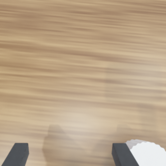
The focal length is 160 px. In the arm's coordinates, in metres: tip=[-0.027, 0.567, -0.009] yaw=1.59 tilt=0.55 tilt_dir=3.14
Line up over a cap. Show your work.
Cap: pixel (149, 153)
Going straight down, the gripper lands at: (69, 141)
Gap right in the picture: about 0.064 m
Gap up in the picture: about -0.007 m
Picture right, in the arm's axes = (cos(yaw), sin(yaw)) = (cos(1.59), sin(1.59)) = (-0.019, 1.000)
Picture up, in the arm's axes = (-sin(yaw), cos(yaw)) = (-1.000, -0.019)
Move = gap right * picture right + gap up * picture up = 0.064 * (-0.019, 1.000) + (-0.007) * (-1.000, -0.019) = (0.006, 0.064) m
Target = tip + move = (-0.027, 0.567) + (0.006, 0.064) = (-0.021, 0.631) m
Distance to move = sqrt(0.006^2 + 0.064^2) = 0.064 m
Lined up to begin with (within 0.02 m)? 0.064 >= 0.02, so no
